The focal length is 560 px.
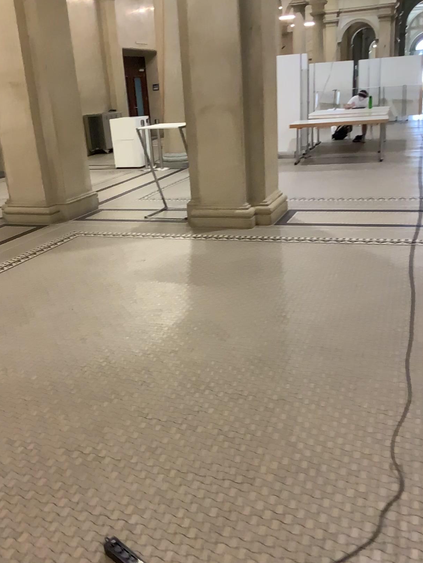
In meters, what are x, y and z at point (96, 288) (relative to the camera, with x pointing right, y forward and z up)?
(-0.94, 4.54, -0.05)

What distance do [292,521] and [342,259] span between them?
3.07 meters

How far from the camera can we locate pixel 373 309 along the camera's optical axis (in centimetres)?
377

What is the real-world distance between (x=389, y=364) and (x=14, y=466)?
1963 mm

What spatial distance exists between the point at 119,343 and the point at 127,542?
5.45 feet

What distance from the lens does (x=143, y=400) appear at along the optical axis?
2.86 m

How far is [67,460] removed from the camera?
242 cm

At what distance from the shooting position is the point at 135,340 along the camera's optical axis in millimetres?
3553

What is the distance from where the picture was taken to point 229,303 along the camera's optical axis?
405 centimetres

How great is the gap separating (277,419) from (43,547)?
1.15 m

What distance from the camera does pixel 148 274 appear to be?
4769 mm

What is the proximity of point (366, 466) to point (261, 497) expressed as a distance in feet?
1.51

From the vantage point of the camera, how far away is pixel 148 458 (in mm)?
2415

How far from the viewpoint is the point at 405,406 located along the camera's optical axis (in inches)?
105

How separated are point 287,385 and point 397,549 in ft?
3.69

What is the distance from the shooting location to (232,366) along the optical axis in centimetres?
315

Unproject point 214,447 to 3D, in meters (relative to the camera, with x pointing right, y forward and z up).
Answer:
(0.01, 2.45, -0.73)

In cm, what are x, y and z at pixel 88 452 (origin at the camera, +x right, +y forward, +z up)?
(-55, 247, -76)
